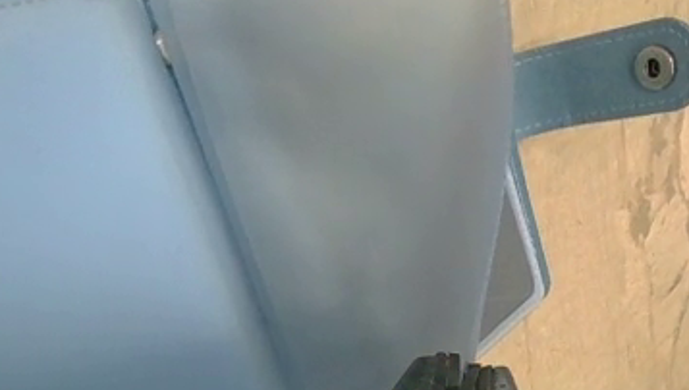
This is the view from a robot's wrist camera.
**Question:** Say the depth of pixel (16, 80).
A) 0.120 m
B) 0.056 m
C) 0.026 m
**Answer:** A

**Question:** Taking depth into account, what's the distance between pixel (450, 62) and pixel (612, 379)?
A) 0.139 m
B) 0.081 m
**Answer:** A

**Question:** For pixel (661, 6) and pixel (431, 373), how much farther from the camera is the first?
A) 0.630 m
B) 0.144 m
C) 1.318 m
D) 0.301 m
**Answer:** B

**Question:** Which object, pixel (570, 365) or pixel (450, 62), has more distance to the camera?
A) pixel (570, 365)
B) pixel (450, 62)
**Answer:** A

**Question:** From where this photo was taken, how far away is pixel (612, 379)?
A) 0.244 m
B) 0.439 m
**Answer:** A

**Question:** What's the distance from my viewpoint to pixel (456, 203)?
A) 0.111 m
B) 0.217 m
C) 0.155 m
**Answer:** C

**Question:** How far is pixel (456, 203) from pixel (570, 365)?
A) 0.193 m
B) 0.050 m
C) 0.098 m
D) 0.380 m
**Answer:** C

